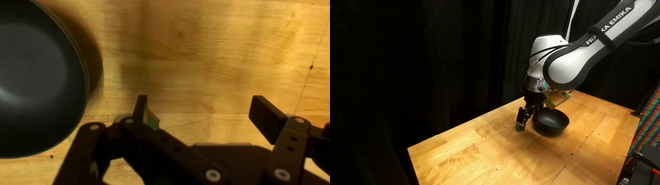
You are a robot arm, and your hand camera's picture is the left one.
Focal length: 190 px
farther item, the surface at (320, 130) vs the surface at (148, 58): the surface at (148, 58)
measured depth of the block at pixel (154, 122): 27 cm
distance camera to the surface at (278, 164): 7 cm
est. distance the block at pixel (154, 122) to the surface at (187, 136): 6 cm
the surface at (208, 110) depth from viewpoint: 27 cm
